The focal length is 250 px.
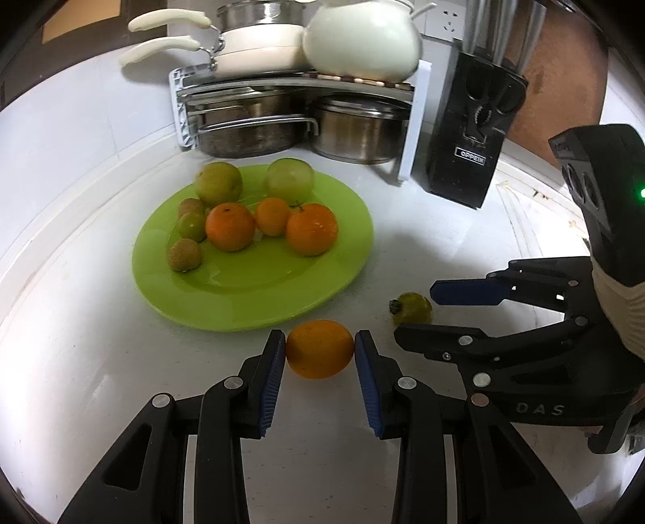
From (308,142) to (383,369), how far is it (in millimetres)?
381

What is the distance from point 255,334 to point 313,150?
12.75 inches

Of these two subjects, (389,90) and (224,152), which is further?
(224,152)

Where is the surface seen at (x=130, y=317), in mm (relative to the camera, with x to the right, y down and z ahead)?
(-153, 35, 156)

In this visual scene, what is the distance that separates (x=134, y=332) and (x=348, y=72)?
1.111 feet

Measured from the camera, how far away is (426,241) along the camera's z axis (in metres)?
0.231

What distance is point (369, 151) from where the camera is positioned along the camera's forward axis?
328 mm

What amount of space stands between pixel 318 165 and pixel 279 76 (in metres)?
0.148

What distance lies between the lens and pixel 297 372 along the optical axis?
0.386 ft

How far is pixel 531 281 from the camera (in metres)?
0.111

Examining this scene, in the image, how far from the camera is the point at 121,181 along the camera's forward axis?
0.943ft

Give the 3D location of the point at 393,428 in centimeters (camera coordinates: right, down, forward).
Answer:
(2.2, 4.7, 6.3)

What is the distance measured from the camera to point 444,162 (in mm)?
264

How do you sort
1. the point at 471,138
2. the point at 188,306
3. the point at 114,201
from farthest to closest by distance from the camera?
1. the point at 114,201
2. the point at 471,138
3. the point at 188,306

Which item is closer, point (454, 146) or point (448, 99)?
point (448, 99)

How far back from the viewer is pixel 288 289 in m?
0.167

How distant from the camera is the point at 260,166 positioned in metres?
0.279

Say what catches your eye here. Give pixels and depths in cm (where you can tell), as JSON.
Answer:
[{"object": "black knife block", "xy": [476, 133], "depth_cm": 22.1}, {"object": "green plate", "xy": [258, 298], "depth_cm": 16.1}, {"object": "white kettle", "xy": [363, 40]}]
